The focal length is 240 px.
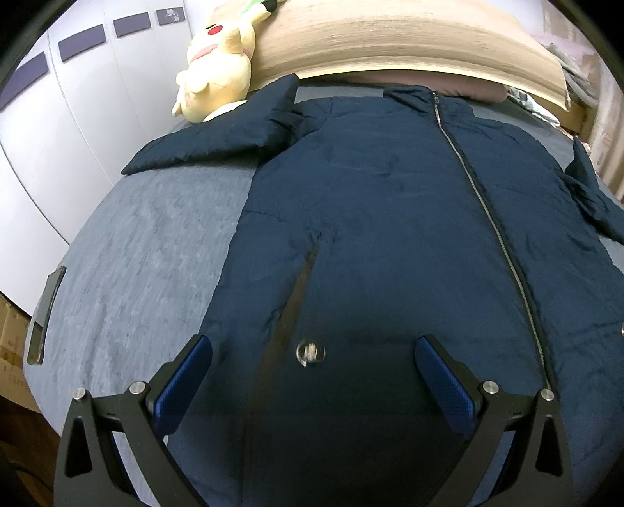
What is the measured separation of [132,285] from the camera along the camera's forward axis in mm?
172

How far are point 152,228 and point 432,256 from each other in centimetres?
25.9

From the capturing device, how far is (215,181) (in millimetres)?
239

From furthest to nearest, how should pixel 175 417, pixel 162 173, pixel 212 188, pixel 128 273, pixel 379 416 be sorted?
pixel 162 173
pixel 212 188
pixel 128 273
pixel 379 416
pixel 175 417

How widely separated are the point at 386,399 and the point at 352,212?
131 millimetres

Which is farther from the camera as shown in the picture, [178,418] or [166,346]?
[166,346]

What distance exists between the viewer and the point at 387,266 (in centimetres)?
14.7

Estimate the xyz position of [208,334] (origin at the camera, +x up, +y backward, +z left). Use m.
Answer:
(-0.044, -0.136, 0.065)

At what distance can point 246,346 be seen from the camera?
129mm

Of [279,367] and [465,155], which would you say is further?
[465,155]

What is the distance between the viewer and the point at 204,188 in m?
0.23

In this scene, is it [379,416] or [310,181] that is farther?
[310,181]

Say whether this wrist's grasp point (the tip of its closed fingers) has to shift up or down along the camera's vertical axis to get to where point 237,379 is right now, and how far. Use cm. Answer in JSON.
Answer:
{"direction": "down", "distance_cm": 2.9}

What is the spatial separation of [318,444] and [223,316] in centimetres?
9.4

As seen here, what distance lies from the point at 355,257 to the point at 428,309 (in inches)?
2.26

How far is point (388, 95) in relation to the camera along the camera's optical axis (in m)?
0.32

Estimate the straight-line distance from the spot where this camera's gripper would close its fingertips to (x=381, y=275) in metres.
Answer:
0.05

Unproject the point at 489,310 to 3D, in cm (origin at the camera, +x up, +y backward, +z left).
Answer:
(-2.9, -11.8, -11.2)

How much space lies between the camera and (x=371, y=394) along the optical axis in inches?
4.11

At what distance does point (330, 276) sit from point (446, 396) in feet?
0.32

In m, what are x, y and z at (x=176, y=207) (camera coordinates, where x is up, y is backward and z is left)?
(0.062, -0.223, 0.146)

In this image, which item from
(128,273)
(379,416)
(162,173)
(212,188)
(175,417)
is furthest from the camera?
(162,173)

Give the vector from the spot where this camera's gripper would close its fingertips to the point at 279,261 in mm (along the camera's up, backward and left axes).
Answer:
(37, -30, 22)

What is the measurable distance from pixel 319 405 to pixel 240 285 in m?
0.09

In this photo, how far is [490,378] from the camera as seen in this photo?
0.10 metres

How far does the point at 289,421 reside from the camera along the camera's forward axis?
10.1 centimetres

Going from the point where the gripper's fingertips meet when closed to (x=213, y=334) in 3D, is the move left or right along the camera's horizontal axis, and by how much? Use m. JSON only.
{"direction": "left", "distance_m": 0.061}
